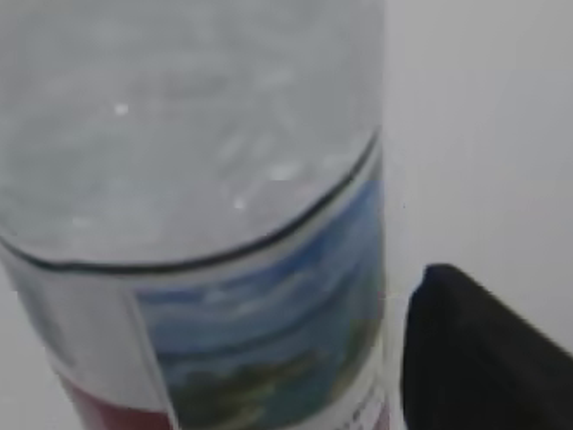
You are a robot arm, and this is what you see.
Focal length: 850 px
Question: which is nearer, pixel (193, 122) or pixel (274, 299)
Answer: Comparing pixel (193, 122) with pixel (274, 299), the nearer to the camera is pixel (274, 299).

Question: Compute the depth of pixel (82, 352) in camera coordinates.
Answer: As far as I can tell, pixel (82, 352) is 4.9 inches from the camera.

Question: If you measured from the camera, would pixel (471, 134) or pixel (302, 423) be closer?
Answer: Comparing pixel (471, 134) with pixel (302, 423), the nearer to the camera is pixel (302, 423).

